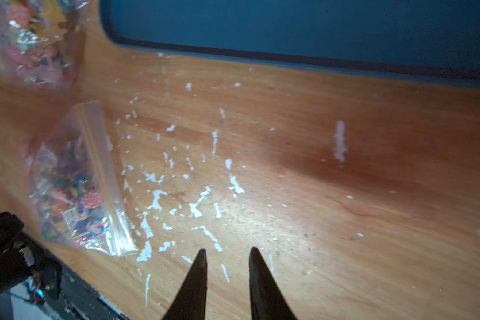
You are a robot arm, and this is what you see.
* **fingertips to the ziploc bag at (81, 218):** 251 millimeters
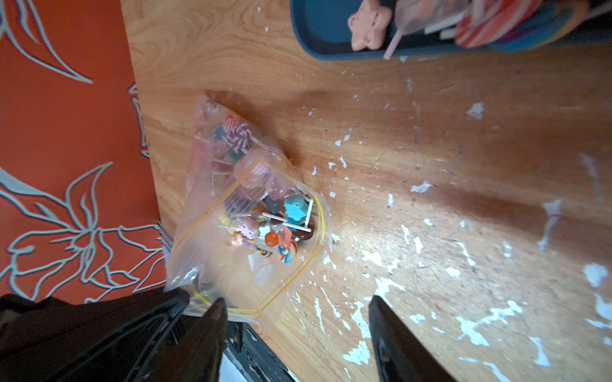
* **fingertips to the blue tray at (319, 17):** 167 millimeters
